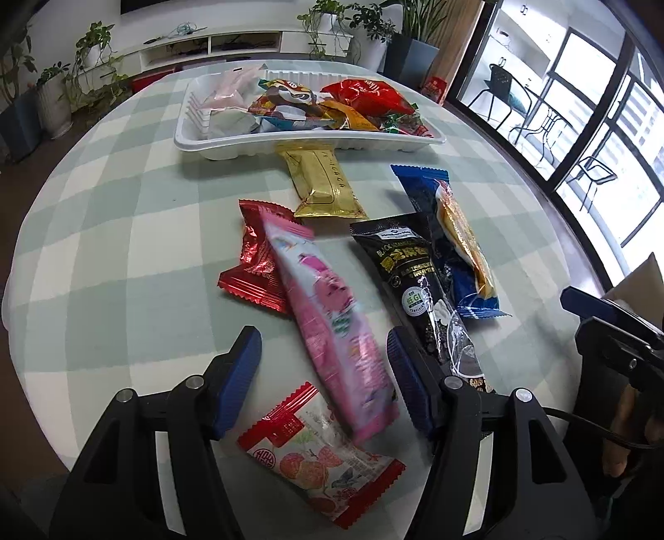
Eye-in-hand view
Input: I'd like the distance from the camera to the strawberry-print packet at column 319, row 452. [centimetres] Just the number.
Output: 9.3
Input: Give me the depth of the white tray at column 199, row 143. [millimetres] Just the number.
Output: 159
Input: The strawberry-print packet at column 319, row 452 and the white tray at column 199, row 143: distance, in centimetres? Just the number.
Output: 20.8
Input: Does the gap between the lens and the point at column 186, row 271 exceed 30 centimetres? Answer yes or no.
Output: no
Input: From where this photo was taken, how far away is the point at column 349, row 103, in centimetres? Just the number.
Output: 26.0
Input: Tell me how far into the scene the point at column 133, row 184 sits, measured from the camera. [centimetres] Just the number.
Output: 16.9
